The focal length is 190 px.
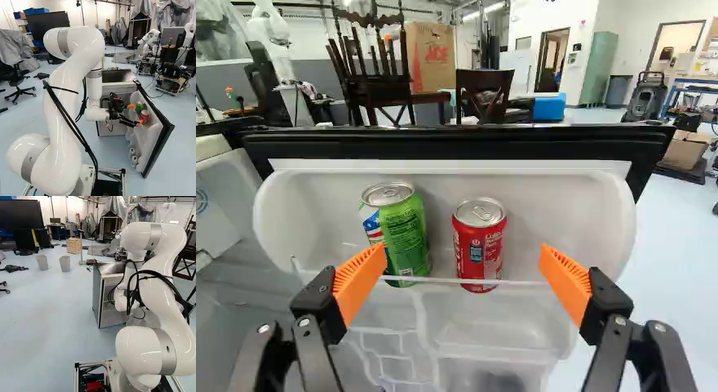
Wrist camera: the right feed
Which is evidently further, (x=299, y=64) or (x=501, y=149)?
(x=299, y=64)

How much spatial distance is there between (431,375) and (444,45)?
267.5 centimetres

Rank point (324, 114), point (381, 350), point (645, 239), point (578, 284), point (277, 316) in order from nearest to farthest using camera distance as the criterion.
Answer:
1. point (578, 284)
2. point (381, 350)
3. point (277, 316)
4. point (645, 239)
5. point (324, 114)

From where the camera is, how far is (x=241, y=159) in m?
0.230

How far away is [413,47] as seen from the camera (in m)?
1.984

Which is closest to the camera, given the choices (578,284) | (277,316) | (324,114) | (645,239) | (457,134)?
(578,284)

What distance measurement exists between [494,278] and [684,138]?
2854mm

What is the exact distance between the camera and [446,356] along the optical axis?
34.7 centimetres

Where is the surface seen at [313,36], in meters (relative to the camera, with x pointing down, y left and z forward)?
(-4.685, 4.260, 5.288)

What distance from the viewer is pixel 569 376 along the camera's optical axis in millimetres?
641

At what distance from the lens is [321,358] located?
83 millimetres

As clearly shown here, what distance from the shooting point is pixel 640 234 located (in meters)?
1.222

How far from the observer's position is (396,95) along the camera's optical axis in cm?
169.1

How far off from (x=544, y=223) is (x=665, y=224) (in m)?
1.625

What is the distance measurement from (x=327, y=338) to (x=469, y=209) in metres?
0.144

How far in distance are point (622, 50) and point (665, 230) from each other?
6660 millimetres

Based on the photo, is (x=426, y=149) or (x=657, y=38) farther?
(x=657, y=38)

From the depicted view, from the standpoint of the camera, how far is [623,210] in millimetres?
171

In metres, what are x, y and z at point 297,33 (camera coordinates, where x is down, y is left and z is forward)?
(-4.651, 4.571, 5.104)

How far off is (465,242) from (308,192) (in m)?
0.208

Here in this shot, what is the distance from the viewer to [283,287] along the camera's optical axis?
0.368 metres

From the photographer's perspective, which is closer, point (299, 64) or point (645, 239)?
point (645, 239)

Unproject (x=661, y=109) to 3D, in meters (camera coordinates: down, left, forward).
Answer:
(-1.586, -3.309, 3.179)
